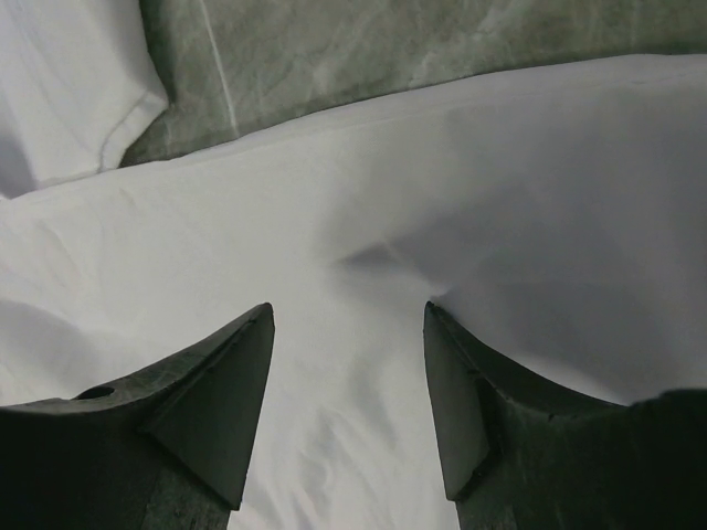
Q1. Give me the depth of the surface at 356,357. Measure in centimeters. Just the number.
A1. 17.3

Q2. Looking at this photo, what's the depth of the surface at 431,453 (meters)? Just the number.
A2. 0.179

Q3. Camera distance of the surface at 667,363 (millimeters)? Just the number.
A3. 115

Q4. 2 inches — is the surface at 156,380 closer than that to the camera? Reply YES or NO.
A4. NO

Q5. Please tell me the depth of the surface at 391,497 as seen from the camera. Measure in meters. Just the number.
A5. 0.201

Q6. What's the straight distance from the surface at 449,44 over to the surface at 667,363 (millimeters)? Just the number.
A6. 102

